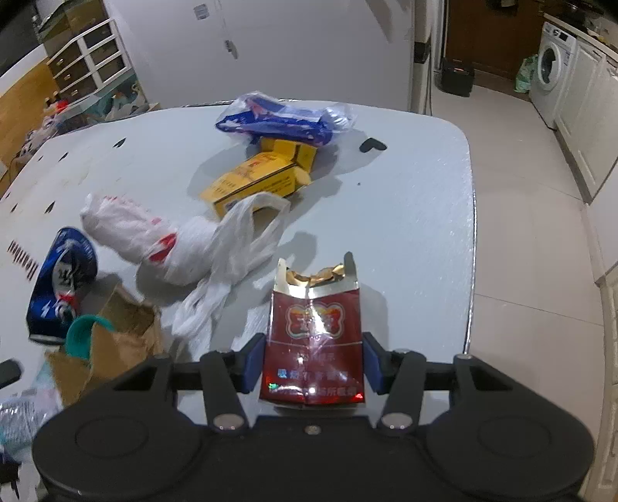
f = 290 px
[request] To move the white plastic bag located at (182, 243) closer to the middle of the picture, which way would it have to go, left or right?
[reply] right
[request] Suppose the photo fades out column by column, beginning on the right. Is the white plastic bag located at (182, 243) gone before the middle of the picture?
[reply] no
